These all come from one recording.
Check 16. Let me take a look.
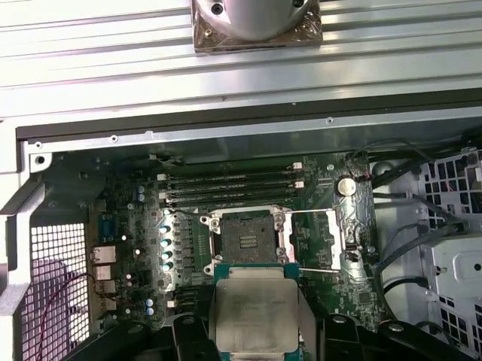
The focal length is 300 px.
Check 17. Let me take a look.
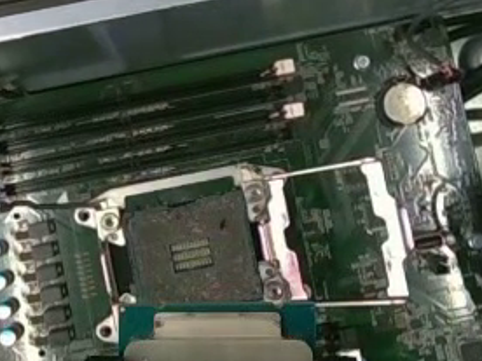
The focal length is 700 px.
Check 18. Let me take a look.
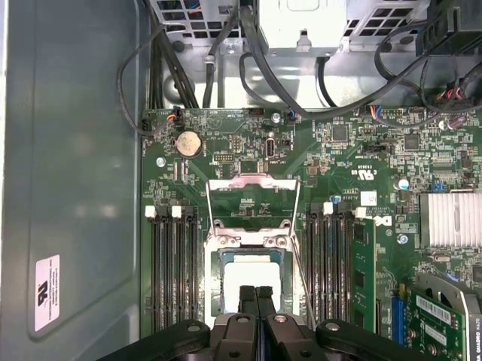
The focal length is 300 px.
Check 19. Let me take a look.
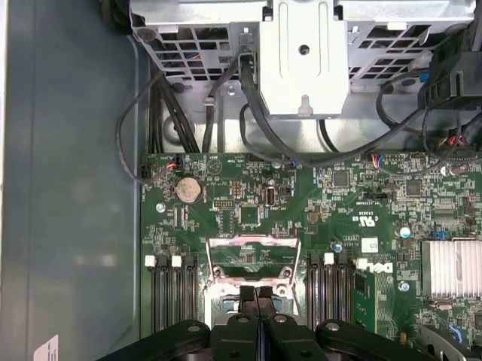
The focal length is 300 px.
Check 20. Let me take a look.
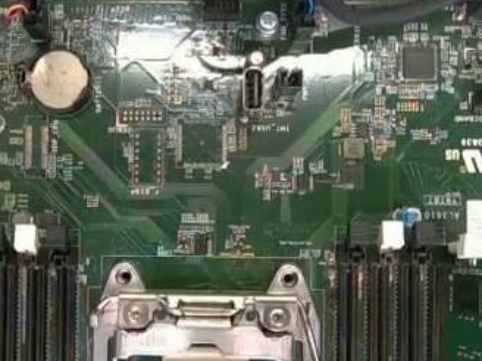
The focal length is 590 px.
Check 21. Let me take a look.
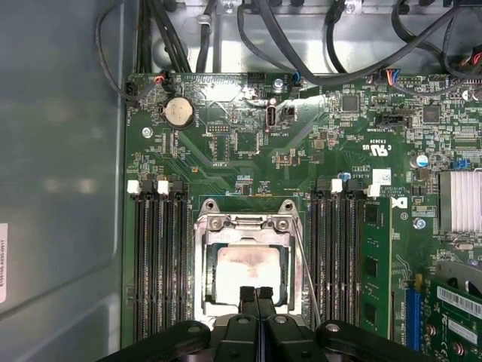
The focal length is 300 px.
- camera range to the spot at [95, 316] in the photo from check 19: 17.6 centimeters
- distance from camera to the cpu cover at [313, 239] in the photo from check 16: 33.0 centimeters
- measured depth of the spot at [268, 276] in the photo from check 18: 23.0 centimeters
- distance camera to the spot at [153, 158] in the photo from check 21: 21.6 centimeters
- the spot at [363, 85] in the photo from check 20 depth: 20.8 centimeters
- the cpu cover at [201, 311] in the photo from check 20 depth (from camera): 18.9 centimeters
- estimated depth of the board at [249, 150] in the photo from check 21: 21.5 centimeters
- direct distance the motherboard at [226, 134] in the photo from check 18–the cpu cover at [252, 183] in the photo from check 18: 4.5 centimeters
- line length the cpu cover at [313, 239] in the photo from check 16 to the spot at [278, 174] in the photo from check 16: 8.3 centimeters
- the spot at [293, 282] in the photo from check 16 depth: 15.8 centimeters
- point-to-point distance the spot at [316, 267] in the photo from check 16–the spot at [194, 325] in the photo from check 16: 24.9 centimeters
